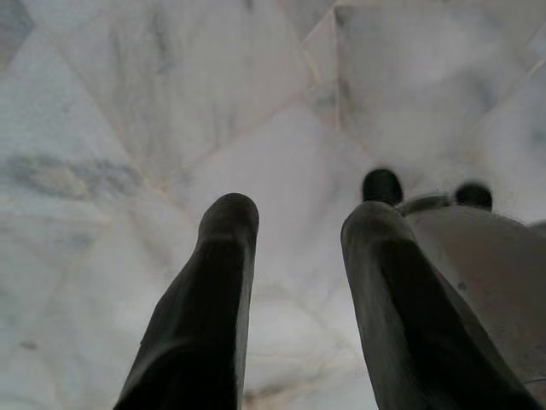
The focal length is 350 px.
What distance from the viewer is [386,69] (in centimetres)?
59.8

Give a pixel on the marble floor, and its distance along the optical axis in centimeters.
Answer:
(128,102), 63.4 centimeters

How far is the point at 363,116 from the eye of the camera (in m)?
0.609

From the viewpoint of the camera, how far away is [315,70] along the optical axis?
60.4 centimetres

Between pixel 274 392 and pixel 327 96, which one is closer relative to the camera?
pixel 327 96

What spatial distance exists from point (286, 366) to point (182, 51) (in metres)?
0.622

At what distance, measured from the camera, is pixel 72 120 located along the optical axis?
2.114 ft

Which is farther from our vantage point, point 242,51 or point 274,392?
point 274,392

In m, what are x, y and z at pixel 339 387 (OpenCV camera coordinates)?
(0.125, 0.354, 0.677)

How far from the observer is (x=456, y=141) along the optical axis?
1.990 feet

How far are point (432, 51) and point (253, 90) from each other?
315mm

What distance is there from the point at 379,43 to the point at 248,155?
29.8cm

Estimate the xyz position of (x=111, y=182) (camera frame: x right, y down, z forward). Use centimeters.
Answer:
(-31.2, -4.6, 65.4)

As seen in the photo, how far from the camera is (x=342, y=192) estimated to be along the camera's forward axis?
0.628 m

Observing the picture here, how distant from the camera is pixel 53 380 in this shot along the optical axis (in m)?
0.745

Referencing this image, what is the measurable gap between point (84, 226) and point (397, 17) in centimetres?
68.5

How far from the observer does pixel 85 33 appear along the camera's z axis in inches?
24.53
